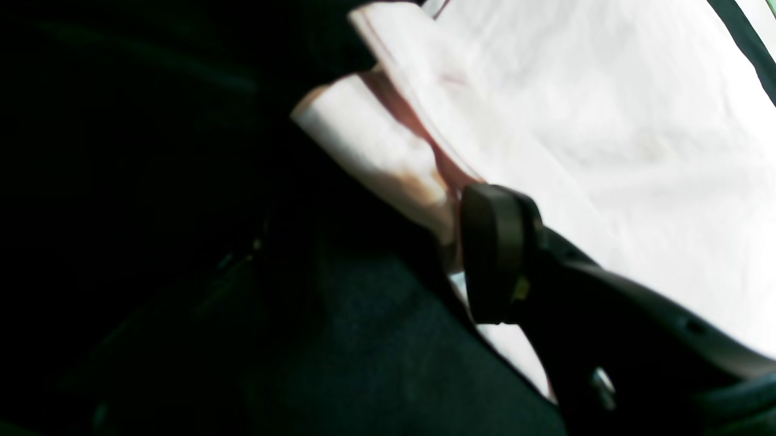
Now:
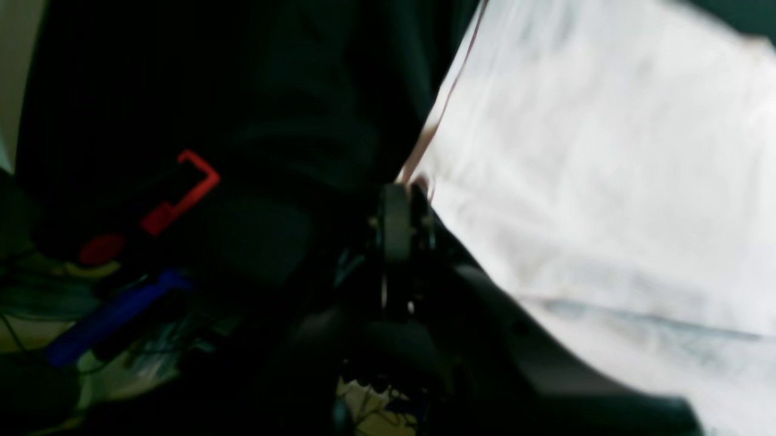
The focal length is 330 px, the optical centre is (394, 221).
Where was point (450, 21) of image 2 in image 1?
out of view
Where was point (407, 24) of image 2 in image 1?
out of view
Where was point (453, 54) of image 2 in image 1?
out of view
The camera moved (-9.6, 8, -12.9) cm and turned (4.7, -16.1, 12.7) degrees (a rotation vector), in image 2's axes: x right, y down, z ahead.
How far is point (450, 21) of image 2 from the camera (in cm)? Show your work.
In image 1: out of view, so can't triangulate
Depth by eye ~ 27.1 cm
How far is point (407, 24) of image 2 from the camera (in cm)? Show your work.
In image 1: out of view, so can't triangulate
Depth by eye ~ 25.8 cm
